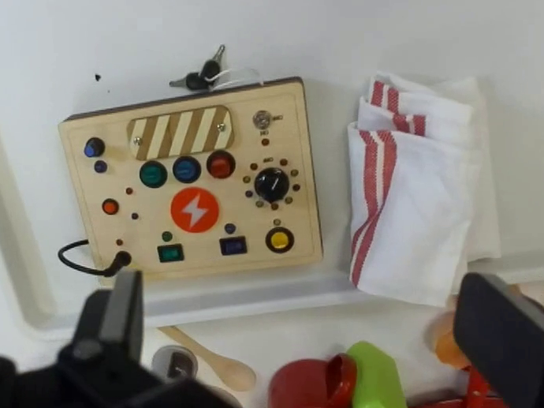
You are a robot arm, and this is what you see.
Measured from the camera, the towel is 41.0 cm away.
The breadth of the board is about 19.4 cm.
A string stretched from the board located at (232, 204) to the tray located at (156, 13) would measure 15.9 cm.
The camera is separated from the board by 46.5 cm.
